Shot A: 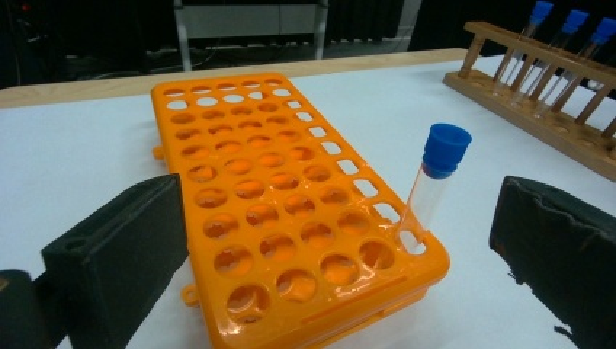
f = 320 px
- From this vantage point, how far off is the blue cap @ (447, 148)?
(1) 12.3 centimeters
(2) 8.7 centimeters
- (1)
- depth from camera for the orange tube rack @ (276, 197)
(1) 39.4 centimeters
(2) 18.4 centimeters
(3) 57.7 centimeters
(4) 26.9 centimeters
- (2)
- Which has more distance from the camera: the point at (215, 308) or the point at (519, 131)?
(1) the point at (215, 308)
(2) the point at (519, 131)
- (2)
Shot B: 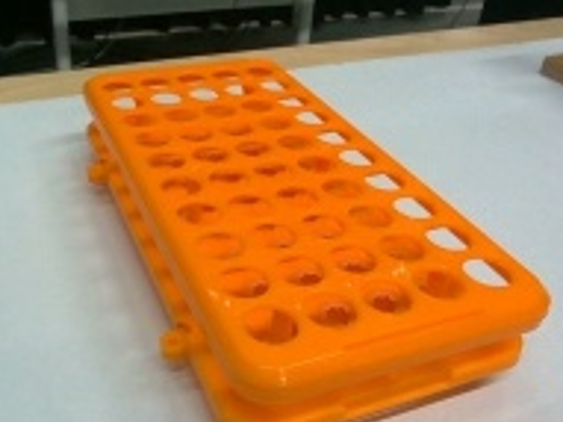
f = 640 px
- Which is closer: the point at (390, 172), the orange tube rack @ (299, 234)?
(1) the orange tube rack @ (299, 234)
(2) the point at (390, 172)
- (1)
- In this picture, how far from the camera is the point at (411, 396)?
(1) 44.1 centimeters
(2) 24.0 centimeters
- (2)
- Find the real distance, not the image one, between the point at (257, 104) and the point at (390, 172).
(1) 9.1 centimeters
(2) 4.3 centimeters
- (1)
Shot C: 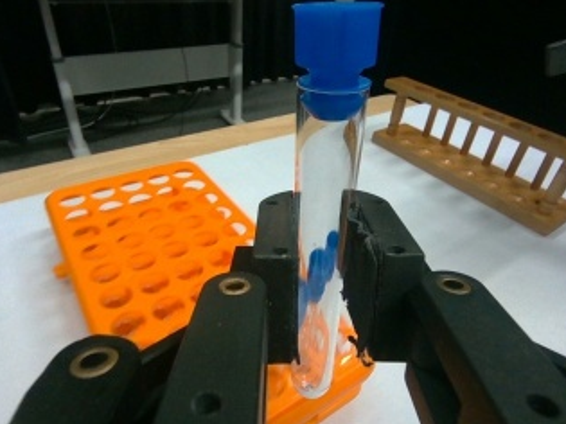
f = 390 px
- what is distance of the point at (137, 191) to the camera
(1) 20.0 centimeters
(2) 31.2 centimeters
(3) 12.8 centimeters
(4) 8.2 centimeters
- (2)
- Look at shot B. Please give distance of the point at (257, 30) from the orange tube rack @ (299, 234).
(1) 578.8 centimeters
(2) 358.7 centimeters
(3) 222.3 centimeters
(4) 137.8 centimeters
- (3)
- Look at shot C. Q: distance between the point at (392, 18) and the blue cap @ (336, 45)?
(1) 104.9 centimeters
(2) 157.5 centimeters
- (2)
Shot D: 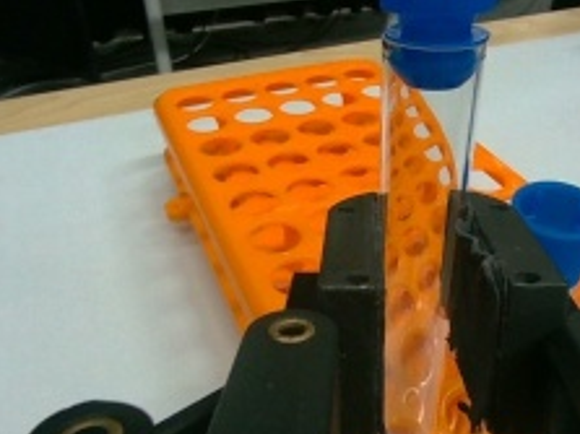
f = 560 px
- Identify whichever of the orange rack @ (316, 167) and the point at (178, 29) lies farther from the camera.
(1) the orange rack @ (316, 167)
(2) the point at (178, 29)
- (2)
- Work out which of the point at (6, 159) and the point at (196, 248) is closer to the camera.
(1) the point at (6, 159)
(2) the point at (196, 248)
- (2)
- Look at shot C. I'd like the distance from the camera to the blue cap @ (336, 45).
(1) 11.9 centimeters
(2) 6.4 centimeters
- (2)
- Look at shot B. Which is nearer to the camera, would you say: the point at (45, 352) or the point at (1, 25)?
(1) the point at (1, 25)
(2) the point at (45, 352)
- (2)
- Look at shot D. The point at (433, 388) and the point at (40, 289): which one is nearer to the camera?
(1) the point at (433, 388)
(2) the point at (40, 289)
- (1)
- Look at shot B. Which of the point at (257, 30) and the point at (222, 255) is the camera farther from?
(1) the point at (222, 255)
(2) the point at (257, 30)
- (2)
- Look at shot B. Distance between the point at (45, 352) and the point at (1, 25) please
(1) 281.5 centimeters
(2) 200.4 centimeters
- (2)
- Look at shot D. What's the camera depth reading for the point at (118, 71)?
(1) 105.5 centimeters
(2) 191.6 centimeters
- (2)
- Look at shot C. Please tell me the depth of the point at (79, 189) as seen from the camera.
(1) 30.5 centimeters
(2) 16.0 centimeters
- (1)
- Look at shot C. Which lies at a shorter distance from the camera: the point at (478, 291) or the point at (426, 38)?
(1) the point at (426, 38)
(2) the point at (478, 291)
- (2)
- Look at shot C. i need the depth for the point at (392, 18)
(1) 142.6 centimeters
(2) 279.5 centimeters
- (1)
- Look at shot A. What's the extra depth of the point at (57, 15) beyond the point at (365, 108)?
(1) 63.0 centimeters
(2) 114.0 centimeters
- (2)
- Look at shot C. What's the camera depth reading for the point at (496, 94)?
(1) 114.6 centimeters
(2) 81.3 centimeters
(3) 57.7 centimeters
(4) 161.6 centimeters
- (1)
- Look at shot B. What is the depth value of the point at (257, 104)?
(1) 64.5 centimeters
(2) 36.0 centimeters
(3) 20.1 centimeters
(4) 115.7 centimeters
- (2)
